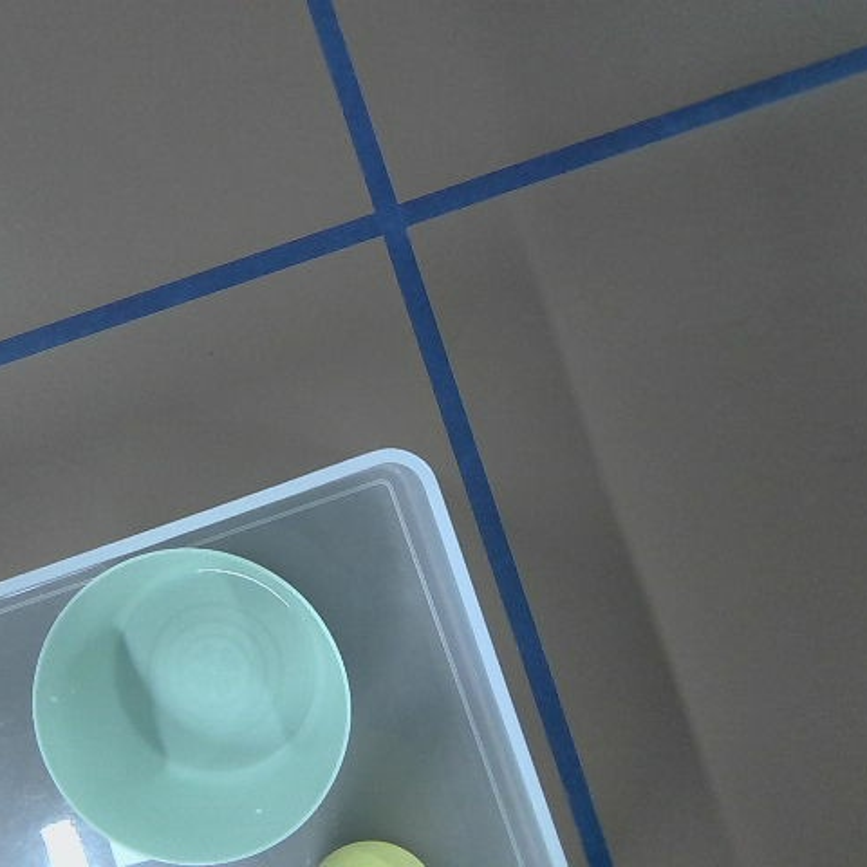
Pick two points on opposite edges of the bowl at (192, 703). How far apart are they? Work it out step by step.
True size ≈ 12.3 cm
Edges: (33, 706), (351, 706)
Apparent size = 351 − 33 = 318 px
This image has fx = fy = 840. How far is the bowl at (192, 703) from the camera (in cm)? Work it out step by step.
Distance = focal length × true size / apparent size = 840 × 12.3 / 318 = 32.5 cm
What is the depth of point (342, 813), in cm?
35.5
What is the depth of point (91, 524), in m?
0.358
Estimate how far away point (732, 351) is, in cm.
34.5
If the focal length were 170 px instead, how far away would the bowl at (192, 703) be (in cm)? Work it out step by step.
Distance = focal length × true size / apparent size = 170 × 12.3 / 318 = 6.6 cm
